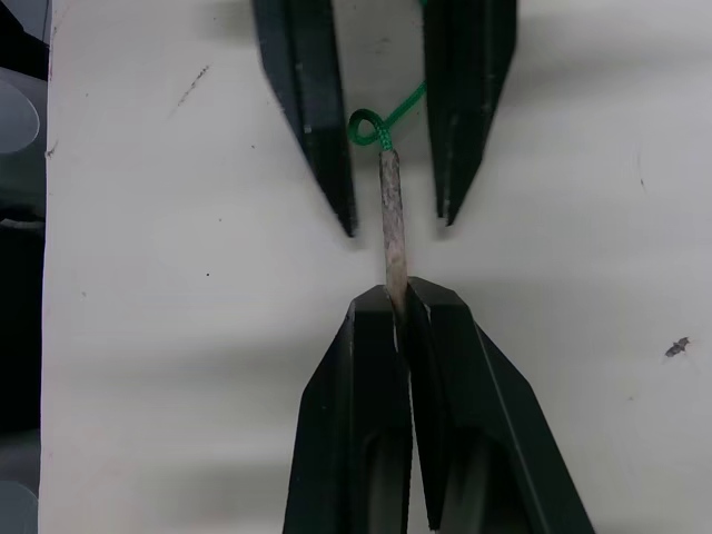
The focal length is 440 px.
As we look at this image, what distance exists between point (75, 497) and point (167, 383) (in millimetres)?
34

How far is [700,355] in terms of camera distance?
11.0 centimetres

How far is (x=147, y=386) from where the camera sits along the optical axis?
0.363 feet

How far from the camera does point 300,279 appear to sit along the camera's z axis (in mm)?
113

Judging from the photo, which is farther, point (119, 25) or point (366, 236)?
point (119, 25)

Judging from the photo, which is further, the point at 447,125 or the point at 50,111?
the point at 50,111

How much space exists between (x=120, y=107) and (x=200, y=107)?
0.024m

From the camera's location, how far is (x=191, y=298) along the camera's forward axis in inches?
4.51

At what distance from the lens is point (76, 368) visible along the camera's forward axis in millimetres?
112

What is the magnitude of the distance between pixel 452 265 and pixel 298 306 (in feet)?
0.133

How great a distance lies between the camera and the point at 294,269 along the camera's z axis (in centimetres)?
11.4

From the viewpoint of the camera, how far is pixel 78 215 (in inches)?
4.78

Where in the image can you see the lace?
(389, 213)

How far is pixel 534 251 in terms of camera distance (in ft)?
0.373

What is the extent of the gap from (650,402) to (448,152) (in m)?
0.081

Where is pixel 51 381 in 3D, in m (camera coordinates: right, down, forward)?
(-0.079, 0.031, 0.112)

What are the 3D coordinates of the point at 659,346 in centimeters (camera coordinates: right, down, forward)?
(7.8, 2.1, 11.0)

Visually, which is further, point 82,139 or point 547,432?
point 82,139
